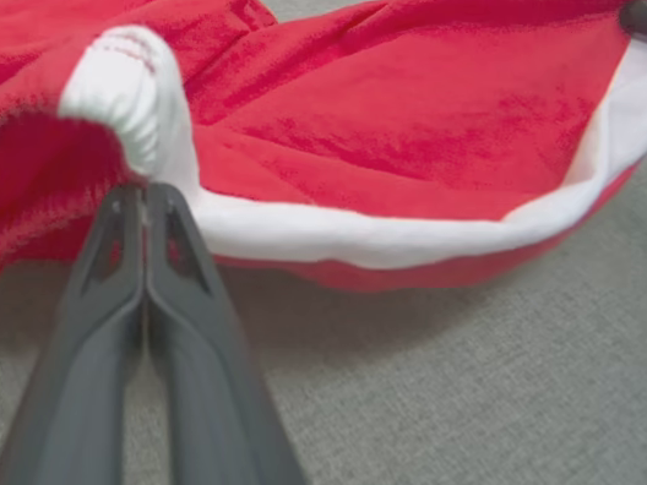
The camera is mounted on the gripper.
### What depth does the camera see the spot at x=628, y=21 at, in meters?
about 0.232m

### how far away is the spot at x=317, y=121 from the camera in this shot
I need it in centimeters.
about 18.8cm

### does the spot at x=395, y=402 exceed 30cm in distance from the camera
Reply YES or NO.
NO

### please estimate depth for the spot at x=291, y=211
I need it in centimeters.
about 14.2cm

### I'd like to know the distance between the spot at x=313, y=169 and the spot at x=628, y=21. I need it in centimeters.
about 13.6cm

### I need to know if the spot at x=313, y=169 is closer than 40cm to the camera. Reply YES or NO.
YES

